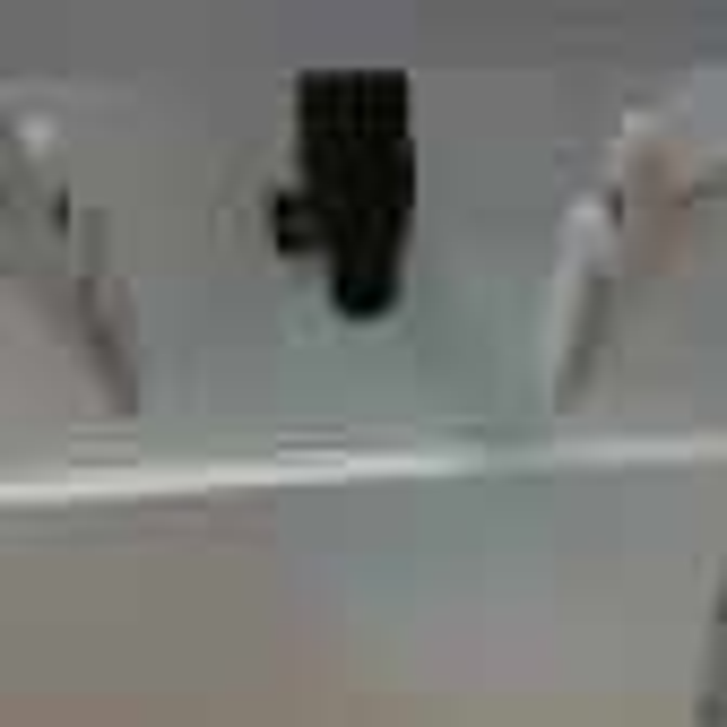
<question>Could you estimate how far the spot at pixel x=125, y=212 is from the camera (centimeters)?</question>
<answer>About 32.0 centimeters.</answer>
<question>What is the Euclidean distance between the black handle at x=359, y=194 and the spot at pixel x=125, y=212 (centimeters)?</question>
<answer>approx 11.4 centimeters</answer>
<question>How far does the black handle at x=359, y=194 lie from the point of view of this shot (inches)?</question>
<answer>About 9.5 inches.</answer>
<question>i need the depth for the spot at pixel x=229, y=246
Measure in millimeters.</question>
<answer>It's 329 millimeters away.</answer>
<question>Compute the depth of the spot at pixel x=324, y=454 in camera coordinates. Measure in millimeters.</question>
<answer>Depth: 372 millimeters.</answer>
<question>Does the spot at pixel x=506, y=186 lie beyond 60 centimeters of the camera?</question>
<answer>nope</answer>
